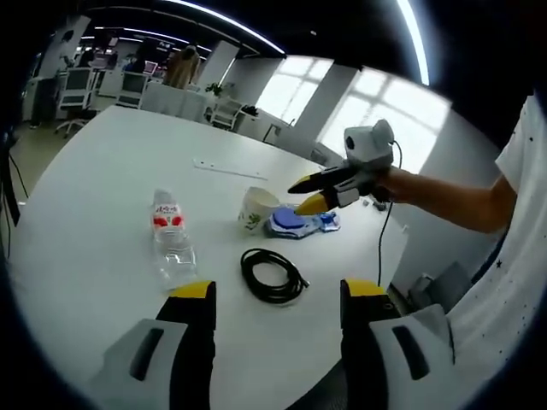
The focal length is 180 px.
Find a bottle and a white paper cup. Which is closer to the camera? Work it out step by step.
Bottle: pixel (173, 249), depth ~ 19.3 cm
White paper cup: pixel (259, 205), depth ~ 32.9 cm
Compare the depths: 19.3 < 32.9
Closer: bottle
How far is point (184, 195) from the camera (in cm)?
35.8
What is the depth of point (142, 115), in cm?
61.1
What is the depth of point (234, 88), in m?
5.038
